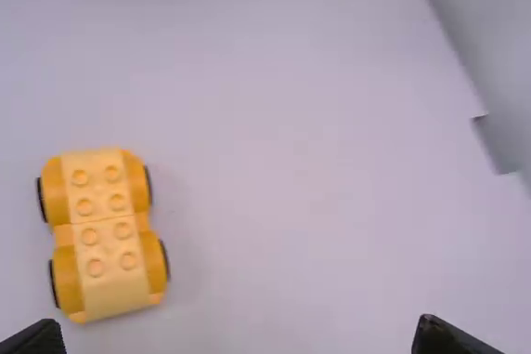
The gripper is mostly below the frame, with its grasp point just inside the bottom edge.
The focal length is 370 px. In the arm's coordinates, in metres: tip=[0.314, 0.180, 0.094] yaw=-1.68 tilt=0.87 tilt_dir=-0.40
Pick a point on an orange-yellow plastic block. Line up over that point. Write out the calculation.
Orange-yellow plastic block: pixel (109, 265)
Where the gripper would land: (165, 342)
Offset right in the image ≈ -0.036 m
Offset up in the image ≈ 0.035 m
Image right, in the arm's axes = (cos(yaw), sin(yaw)) = (cos(-1.68), sin(-1.68)) = (-0.109, -0.994)
Image up, in the arm's axes = (-sin(yaw), cos(yaw)) = (0.994, -0.109)
Move = offset right * image right + offset up * image up = -0.036 * (-0.109, -0.994) + 0.035 * (0.994, -0.109) = (0.039, 0.032) m
Goal = tip + move = (0.314, 0.180) + (0.039, 0.032) = (0.353, 0.212) m
Length of the move = sqrt(0.039^2 + 0.032^2) = 0.050 m
Lined up before moving (within 0.02 m)? 0.050 >= 0.02, so no
